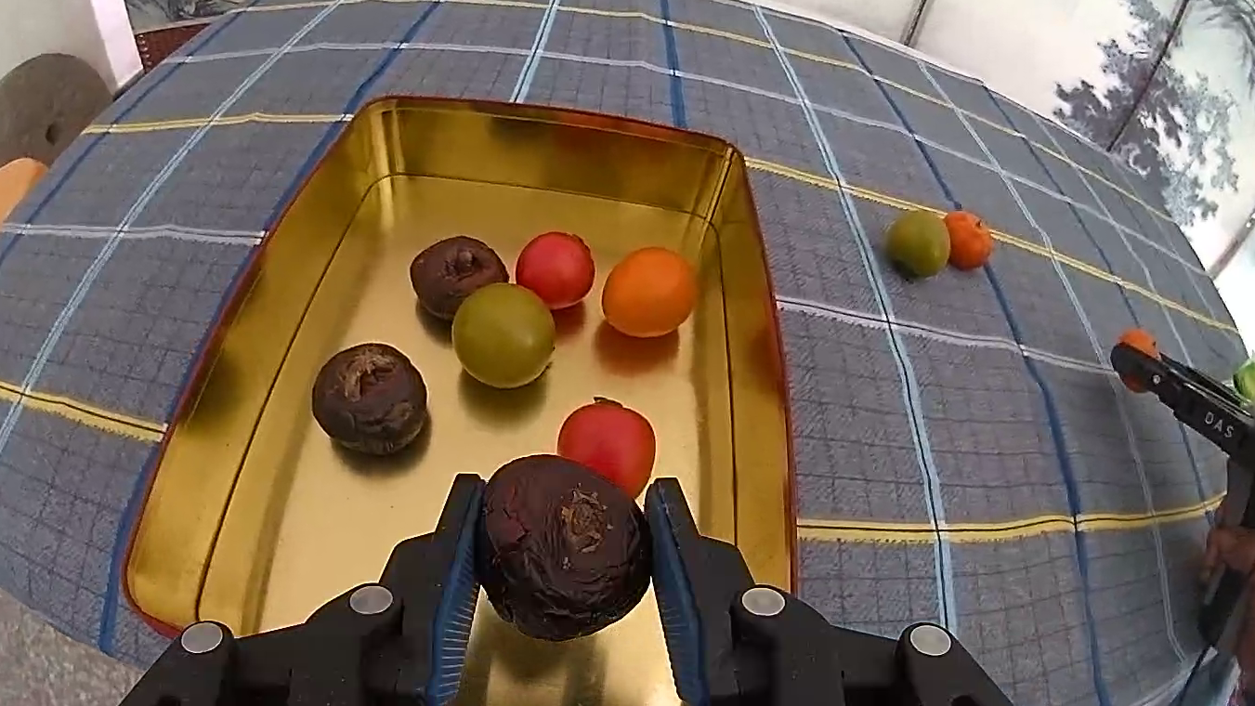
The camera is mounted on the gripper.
Operator: What's the actual width across the green fruit @ <502, 328>? Reply in plain English.
Robot: Something like 35mm.
Operator: Which is farther out, the dark wrinkled fruit @ <563, 542> or the gold tray? Reply in plain English.
Robot: the gold tray
Operator: How far does the green fruit @ <502, 328> lie from the point of view of this shot? Reply in plain English.
Robot: About 190mm.
